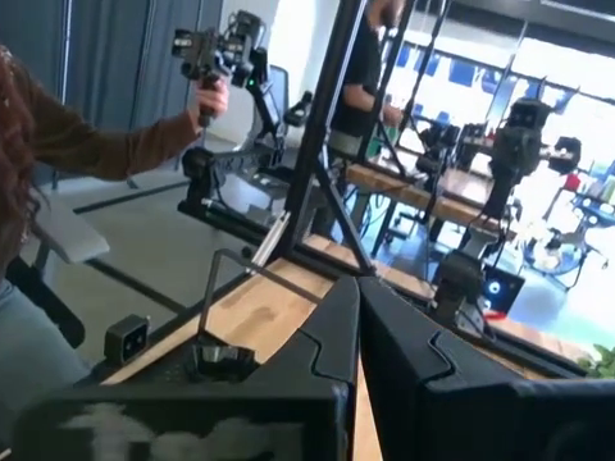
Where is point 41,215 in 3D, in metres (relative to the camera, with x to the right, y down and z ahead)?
(-0.572, -0.032, 0.919)

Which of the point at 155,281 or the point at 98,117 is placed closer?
the point at 155,281

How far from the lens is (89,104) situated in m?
2.92

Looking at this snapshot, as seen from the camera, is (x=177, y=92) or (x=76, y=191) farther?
(x=177, y=92)

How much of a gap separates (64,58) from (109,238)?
1.22 m

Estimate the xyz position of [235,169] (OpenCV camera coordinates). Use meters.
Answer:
(-0.177, -0.150, 1.038)

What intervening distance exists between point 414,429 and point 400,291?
0.83 metres

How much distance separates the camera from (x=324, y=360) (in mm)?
64

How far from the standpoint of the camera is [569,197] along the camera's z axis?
12.453 ft

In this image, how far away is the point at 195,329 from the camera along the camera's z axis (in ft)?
2.08

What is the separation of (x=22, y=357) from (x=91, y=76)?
2622 mm

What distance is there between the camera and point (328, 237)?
1053 mm

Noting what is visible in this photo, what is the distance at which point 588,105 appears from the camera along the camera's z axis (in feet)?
12.87

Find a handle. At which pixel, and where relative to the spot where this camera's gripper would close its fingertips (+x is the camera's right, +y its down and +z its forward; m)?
[210,80], offset (-0.192, -0.293, 0.659)

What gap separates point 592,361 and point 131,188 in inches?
125.01

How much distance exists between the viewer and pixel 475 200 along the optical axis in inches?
73.92

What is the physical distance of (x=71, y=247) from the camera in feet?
2.84
